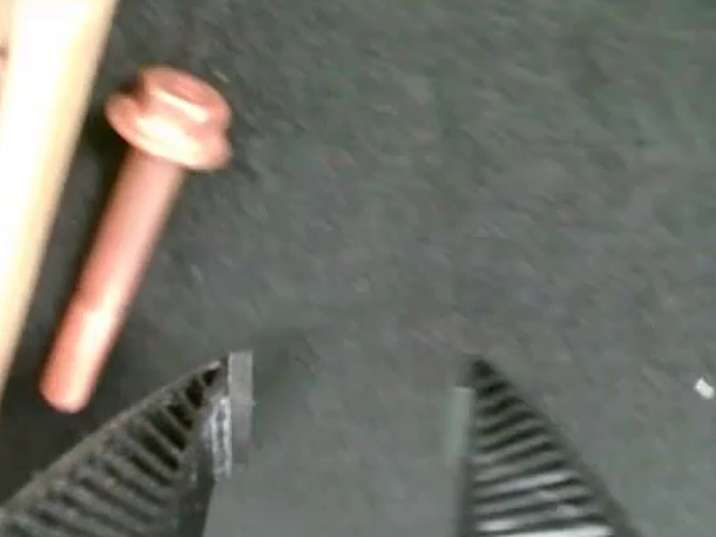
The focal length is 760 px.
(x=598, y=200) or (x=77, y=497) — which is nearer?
(x=77, y=497)

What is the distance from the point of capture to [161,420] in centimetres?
11.2

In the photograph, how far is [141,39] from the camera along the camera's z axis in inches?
5.69

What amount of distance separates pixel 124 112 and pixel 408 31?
5.7 cm

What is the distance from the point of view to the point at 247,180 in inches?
6.28

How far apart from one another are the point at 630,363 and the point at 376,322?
0.217 ft

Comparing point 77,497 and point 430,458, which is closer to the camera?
point 77,497

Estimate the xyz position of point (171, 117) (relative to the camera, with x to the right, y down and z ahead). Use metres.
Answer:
(-0.035, -0.028, 0.142)

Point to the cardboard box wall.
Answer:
(22, 195)

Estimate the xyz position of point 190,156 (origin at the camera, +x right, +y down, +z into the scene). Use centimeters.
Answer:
(-3.2, -2.2, 14.6)

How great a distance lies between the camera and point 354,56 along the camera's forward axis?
5.91 inches

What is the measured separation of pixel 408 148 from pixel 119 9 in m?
0.063

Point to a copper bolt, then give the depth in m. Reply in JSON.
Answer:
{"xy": [132, 265], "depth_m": 0.158}

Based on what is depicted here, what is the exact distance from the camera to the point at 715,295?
0.615ft

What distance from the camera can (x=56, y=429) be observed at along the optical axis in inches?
7.49

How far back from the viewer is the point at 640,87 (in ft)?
0.525

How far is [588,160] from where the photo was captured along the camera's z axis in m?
0.166

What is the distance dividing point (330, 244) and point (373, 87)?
0.036 metres
